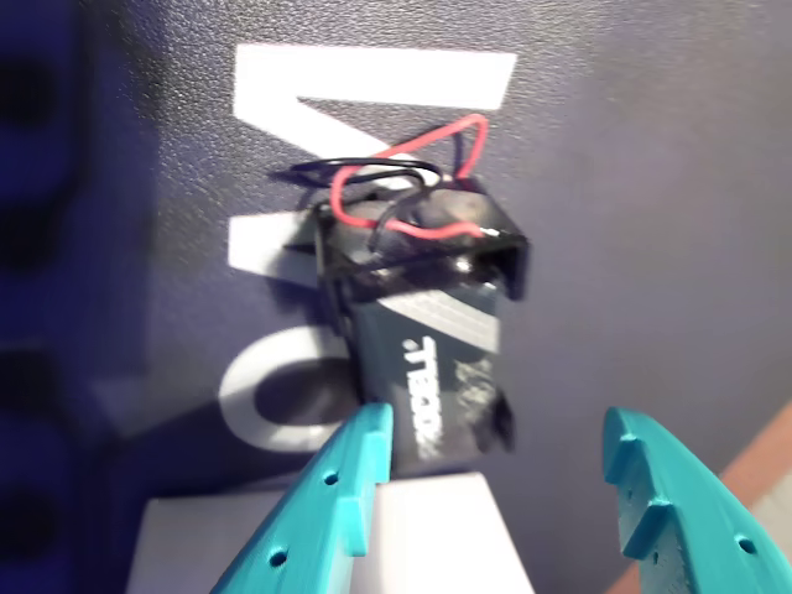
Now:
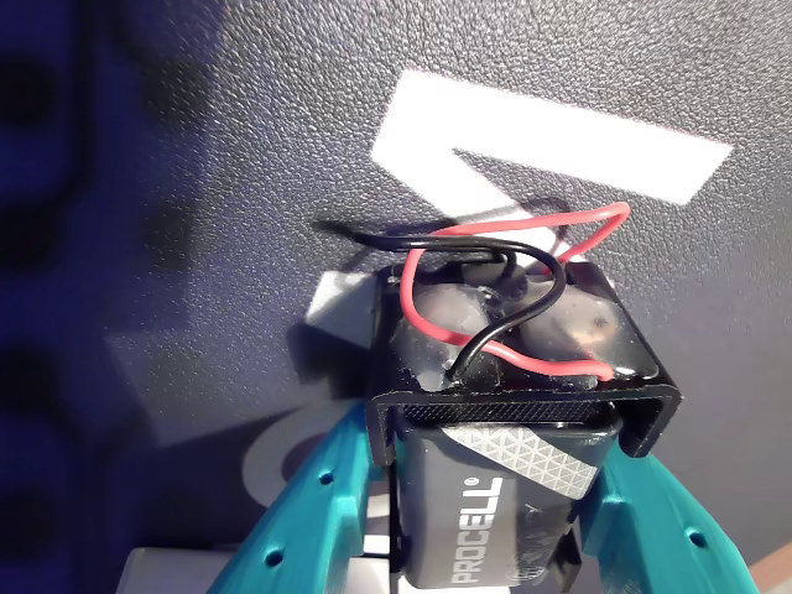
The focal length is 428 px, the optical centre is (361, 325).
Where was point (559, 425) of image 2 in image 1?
moved
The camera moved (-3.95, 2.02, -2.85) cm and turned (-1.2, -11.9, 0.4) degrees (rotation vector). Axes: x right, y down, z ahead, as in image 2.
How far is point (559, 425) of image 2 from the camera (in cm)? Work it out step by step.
Match in image 1: it moved, so can't triangulate
Estimated depth ≈ 7.7 cm
